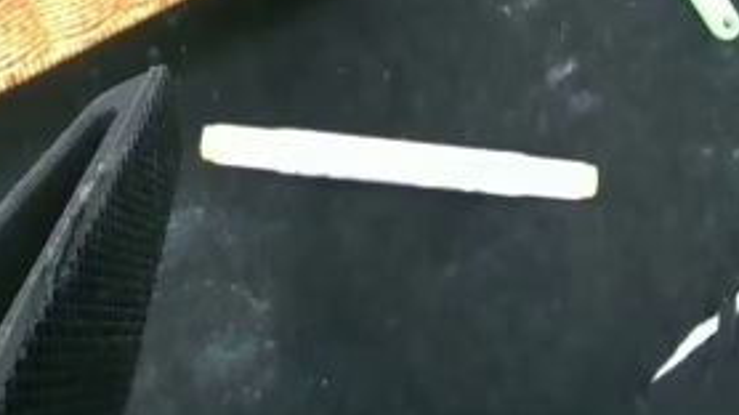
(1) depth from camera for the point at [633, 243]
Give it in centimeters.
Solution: Depth: 34.0 centimeters.
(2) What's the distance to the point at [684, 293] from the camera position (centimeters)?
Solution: 33.6 centimeters or so.
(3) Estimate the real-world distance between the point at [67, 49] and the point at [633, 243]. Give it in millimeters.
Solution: The distance is about 235 millimeters.
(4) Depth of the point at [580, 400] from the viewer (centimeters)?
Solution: It's roughly 32.3 centimeters from the lens.
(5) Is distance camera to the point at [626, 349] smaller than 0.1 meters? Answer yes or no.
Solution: No
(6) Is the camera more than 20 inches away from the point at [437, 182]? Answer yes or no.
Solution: No
